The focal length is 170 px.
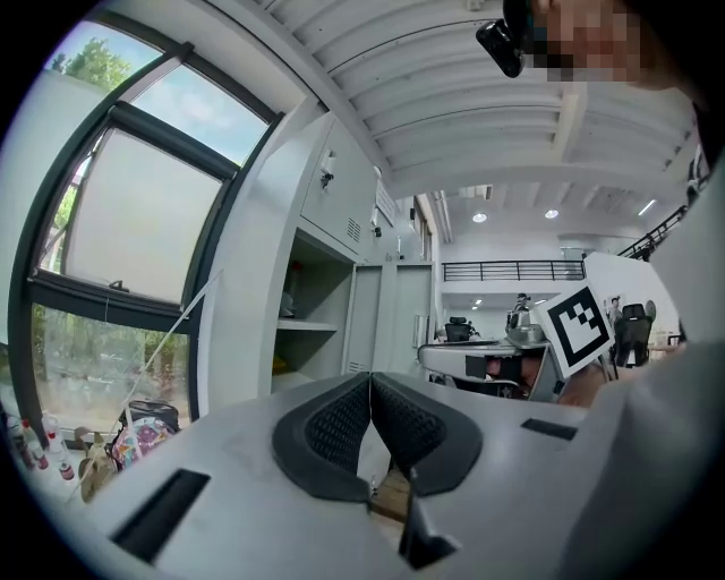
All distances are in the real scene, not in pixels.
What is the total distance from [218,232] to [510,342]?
1083 millimetres

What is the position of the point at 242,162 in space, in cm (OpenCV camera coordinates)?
(-75.0, -78.5, 77.9)

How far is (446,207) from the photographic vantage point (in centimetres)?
503.5

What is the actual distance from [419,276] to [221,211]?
981 mm

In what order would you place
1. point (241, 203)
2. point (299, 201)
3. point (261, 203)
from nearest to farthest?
point (299, 201) < point (261, 203) < point (241, 203)

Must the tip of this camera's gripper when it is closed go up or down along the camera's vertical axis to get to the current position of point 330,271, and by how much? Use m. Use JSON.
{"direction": "up", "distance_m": 0.120}

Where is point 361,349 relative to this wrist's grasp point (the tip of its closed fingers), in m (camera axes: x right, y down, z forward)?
(-0.016, 0.125, 0.382)

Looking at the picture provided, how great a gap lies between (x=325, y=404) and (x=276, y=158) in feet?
2.571

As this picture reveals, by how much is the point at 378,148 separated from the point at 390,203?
1.229m

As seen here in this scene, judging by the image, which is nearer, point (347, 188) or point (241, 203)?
point (347, 188)

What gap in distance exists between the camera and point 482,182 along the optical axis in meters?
1.369

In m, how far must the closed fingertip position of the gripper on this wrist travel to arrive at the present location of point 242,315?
0.371

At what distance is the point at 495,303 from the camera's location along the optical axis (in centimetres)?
535.1

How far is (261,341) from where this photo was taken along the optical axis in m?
0.281

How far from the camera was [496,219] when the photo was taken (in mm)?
4873

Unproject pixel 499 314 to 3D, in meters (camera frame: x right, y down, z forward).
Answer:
(4.855, 0.903, 5.235)

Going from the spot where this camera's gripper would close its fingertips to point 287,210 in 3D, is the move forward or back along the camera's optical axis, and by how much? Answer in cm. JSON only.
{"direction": "forward", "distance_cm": 22.4}

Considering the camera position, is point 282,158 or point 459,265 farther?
point 459,265

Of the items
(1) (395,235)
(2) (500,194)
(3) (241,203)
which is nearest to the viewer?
(3) (241,203)

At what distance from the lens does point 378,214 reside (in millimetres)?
698

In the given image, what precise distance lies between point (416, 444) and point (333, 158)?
61.4cm

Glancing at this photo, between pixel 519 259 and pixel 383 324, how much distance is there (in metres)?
7.065

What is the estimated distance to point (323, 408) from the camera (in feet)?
0.213

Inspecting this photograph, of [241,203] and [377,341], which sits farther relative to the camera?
[241,203]

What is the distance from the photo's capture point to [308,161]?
1.189ft

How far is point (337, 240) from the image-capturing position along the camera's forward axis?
0.470m

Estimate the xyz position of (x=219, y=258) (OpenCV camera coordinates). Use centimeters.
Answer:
(-62.2, -13.1, 59.8)
